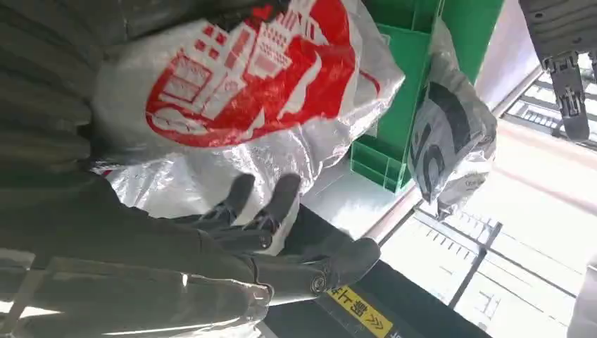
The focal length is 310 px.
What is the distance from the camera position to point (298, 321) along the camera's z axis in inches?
11.93

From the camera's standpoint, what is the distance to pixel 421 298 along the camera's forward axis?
0.32 metres

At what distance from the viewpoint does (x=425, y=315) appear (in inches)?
11.94

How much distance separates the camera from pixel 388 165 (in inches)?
21.16

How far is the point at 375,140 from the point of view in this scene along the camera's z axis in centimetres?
53.7

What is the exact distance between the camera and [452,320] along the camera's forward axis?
0.30 metres

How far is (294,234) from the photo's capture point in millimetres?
390

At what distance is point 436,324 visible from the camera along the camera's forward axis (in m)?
0.30

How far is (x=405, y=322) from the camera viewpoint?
299mm
